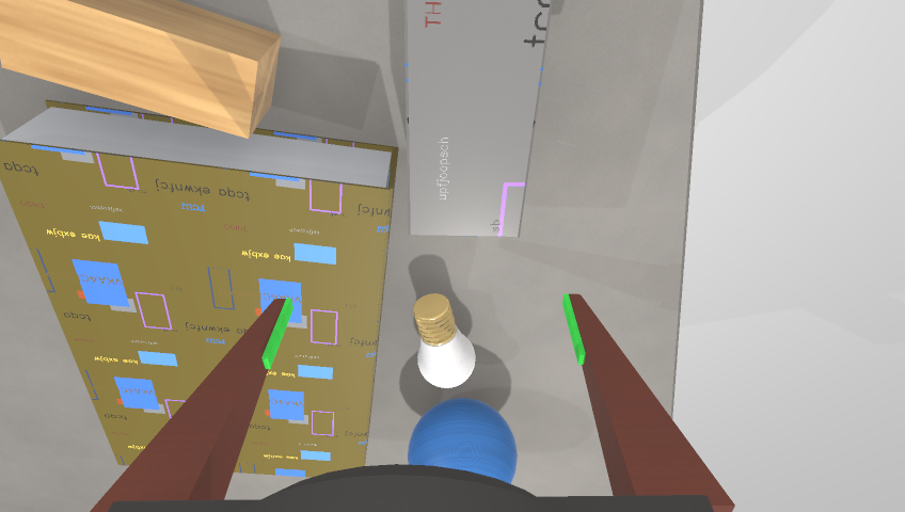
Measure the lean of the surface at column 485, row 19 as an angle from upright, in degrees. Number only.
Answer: 90
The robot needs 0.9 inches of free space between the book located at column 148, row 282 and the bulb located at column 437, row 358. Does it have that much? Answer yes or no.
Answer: No.
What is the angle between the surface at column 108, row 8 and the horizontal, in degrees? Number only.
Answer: 89
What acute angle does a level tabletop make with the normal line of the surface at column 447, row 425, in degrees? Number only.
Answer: 1
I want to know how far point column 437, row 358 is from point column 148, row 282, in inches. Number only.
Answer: 4.7
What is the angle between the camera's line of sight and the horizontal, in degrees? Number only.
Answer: 53
